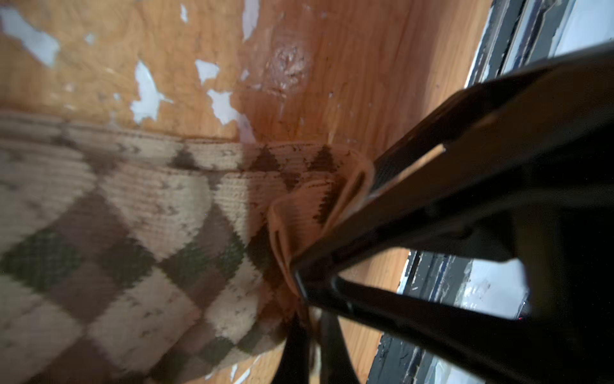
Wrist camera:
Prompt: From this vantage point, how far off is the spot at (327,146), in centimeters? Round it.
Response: That's 10 cm.

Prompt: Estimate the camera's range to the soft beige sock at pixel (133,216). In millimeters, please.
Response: 67 mm or so.

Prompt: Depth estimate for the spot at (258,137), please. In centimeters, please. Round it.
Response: 8 cm.

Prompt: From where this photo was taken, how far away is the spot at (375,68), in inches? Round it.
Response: The spot at (375,68) sits about 4 in away.

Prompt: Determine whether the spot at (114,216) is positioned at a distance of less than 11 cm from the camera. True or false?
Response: true

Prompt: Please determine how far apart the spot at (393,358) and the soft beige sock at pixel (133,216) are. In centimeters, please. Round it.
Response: It's about 24 cm.

